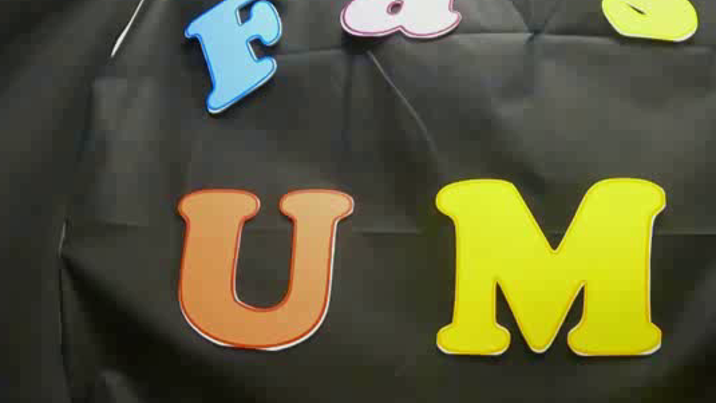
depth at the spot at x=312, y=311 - 59.7 cm
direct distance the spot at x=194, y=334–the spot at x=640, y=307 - 68.4 cm
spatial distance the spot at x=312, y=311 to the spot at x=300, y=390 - 13.7 cm
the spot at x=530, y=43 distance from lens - 65.4 cm
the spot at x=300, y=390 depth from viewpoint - 57.1 cm
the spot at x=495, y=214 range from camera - 56.9 cm
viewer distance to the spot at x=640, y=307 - 50.0 cm
